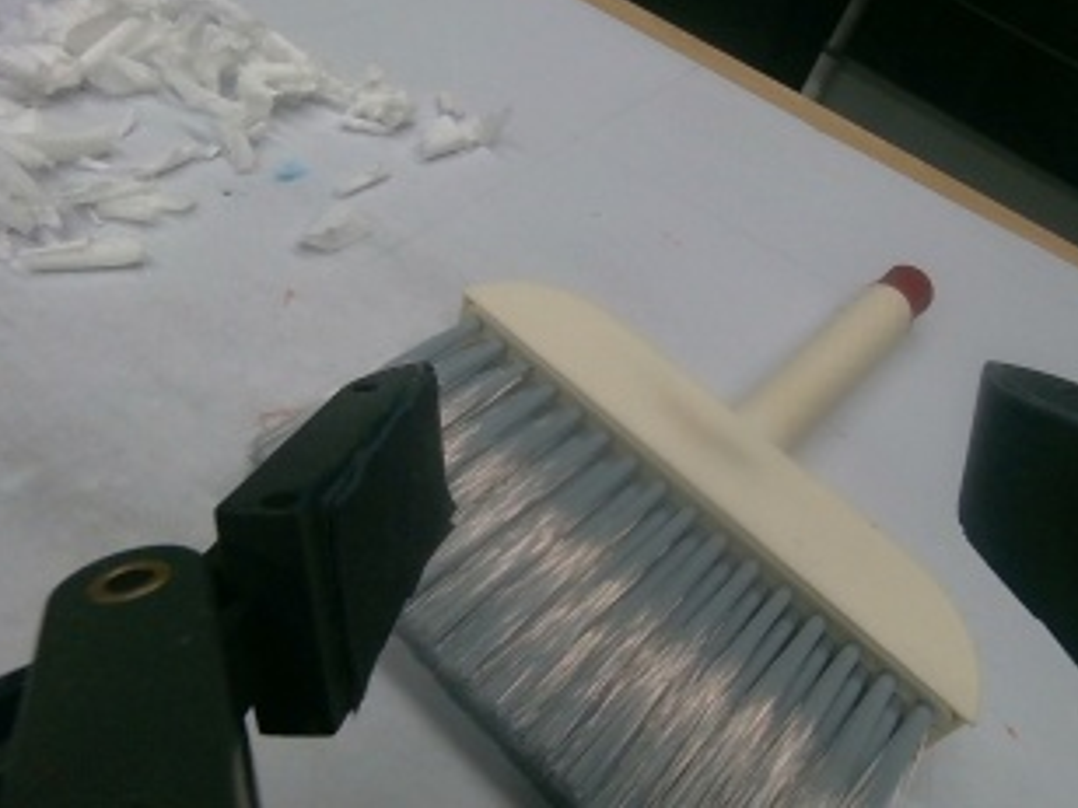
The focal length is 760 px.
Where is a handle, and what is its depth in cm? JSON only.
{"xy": [862, 330], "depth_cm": 28.6}
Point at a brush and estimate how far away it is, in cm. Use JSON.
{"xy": [701, 652], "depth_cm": 16.5}
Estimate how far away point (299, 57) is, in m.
0.290
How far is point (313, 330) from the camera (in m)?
0.210
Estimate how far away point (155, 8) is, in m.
0.292
